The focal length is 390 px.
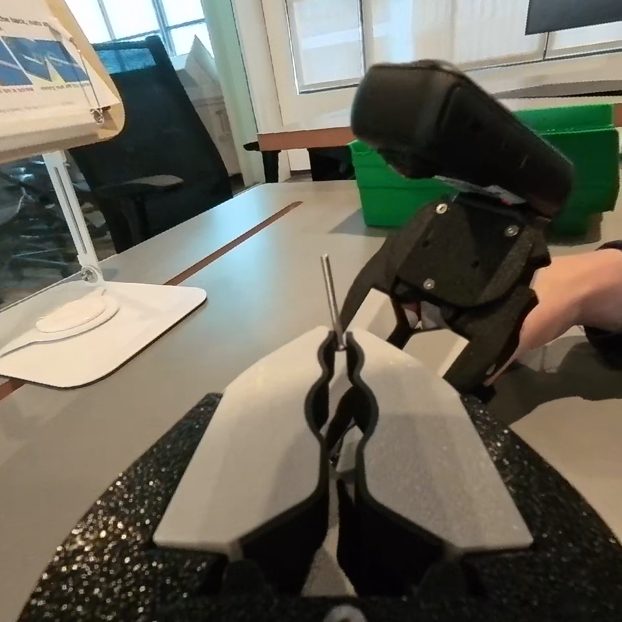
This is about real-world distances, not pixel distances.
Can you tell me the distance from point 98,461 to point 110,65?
1290 millimetres

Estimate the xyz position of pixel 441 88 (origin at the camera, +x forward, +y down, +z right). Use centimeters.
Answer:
(12.3, -6.5, 4.0)

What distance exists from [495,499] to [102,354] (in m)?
0.346

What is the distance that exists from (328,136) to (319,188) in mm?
97

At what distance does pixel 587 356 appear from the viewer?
0.244 metres

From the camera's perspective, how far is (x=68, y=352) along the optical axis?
0.354 m

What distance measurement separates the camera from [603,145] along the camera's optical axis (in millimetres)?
369

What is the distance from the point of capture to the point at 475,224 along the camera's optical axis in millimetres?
188

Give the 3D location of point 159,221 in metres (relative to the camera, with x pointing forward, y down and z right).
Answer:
(1.200, -0.240, -0.421)

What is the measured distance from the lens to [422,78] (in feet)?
0.413

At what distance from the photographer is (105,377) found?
31.8 centimetres

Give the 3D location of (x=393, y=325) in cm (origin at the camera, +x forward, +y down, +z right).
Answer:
(19.8, 0.9, 4.4)

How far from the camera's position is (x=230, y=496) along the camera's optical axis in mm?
69

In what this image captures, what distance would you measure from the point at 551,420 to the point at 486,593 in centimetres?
18.9

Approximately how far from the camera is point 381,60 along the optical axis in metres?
3.891

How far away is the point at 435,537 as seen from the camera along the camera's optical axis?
2.32 inches
